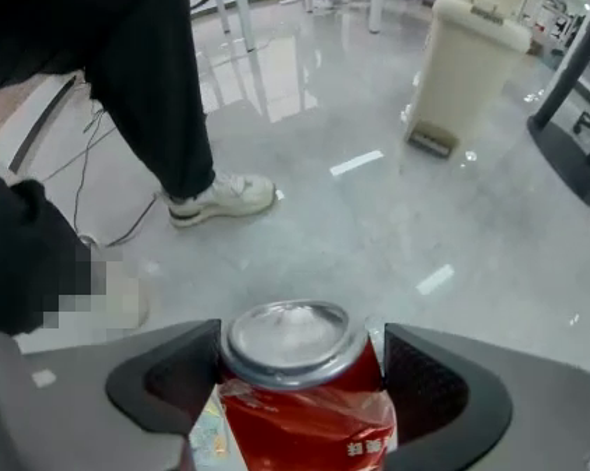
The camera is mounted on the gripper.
How far are pixel <448, 84> and pixel <399, 55> from each other? [centimetres] Tell me briefly.
Straight line: 80.4 centimetres.
please estimate depth for pixel <273, 280>
[centimetres] Tell me briefly.
Looks like 47.2 centimetres.
Measure how far pixel <202, 203> and pixel <273, 280> are from each other. [centimetres] Tell me briefly.
About 25.5 centimetres apart.
Of the two, pixel <202, 203> and pixel <257, 41>, which is closest to the camera? Tell me briefly.
Pixel <202, 203>, by the look of it.
If I'm looking through this camera, how far away is pixel <448, 84>? [centimetres] Tell me briefly.
Roughly 40.0 centimetres.
How far is pixel <257, 41> from pixel <311, 147>? [centimetres] Tell me briefly.
Roughly 110.9 centimetres.
